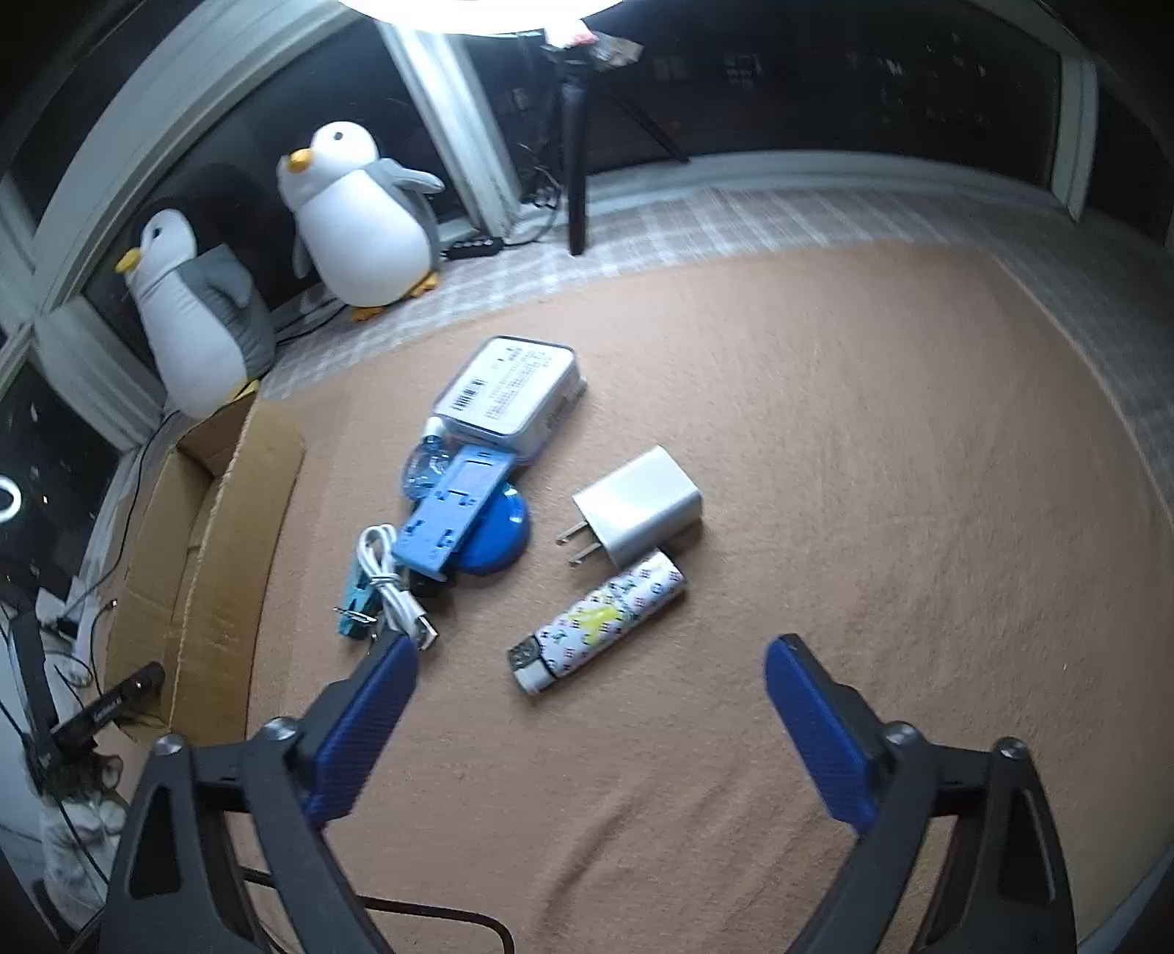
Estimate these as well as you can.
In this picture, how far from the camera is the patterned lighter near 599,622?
18 centimetres

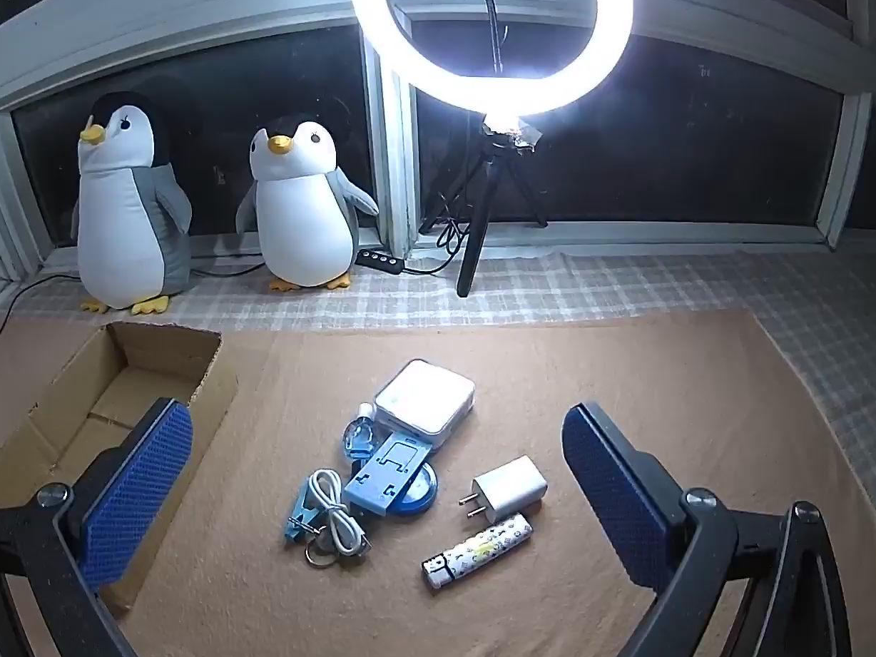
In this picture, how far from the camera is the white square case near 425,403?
36 centimetres

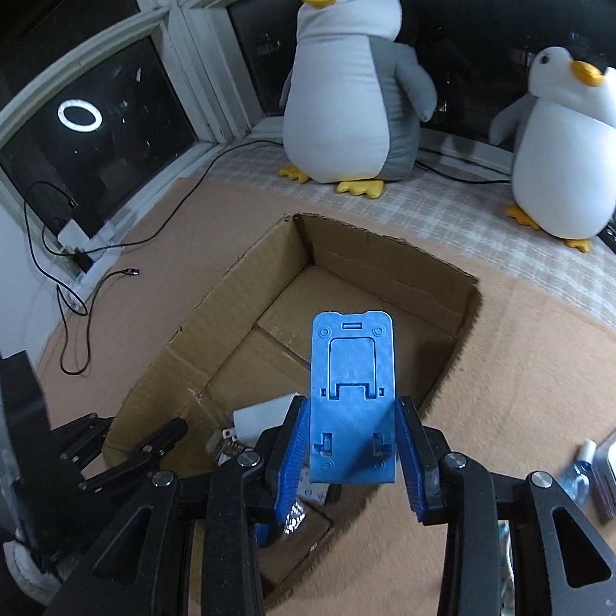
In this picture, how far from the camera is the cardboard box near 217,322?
22 centimetres

